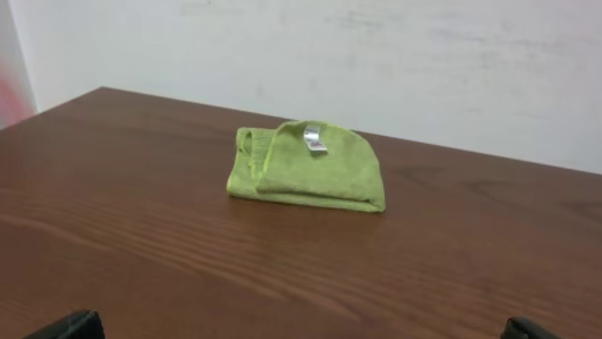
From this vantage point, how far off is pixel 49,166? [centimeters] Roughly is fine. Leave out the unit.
50
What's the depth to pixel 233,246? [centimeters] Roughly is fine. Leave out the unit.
39
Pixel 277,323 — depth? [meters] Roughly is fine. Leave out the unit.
0.32
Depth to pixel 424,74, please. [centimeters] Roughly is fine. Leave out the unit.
61
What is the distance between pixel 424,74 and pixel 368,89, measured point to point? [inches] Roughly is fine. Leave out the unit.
3
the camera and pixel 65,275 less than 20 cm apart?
No
